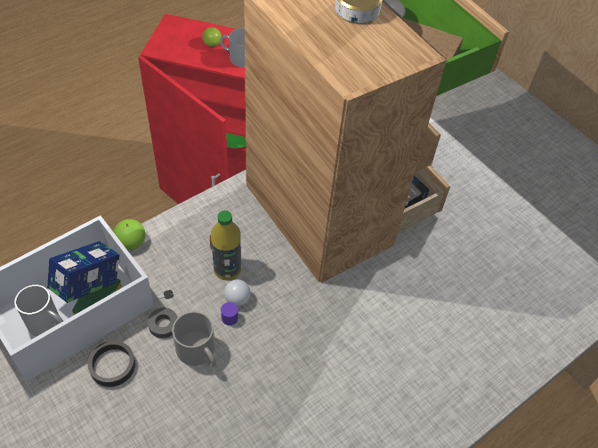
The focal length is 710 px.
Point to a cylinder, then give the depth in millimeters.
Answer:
(230, 313), 1524 millimeters

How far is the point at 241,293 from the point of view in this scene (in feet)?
5.054

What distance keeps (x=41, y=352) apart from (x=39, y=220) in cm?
151.6

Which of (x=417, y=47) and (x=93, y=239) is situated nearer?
(x=417, y=47)

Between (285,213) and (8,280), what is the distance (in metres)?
0.615

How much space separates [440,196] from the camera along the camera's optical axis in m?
1.695

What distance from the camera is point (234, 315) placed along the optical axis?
4.994 ft

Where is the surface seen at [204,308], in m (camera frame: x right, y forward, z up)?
(-0.211, 1.571, -0.189)

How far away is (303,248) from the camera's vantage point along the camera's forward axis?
1.621 meters

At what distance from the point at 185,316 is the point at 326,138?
0.486 m

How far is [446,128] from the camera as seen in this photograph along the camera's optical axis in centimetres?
195.0

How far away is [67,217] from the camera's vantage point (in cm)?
282.8

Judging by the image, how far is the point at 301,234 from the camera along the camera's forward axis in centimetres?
159.8

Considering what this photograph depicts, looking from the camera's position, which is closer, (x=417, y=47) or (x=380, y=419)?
(x=417, y=47)

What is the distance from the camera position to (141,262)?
163.6cm

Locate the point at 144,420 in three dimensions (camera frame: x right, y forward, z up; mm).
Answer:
(-308, 1412, -394)

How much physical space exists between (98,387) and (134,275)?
0.244 meters

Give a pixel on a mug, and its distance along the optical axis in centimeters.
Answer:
(33, 303), 151.3 centimeters

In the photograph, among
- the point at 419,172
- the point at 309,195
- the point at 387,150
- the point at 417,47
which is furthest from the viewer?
the point at 419,172
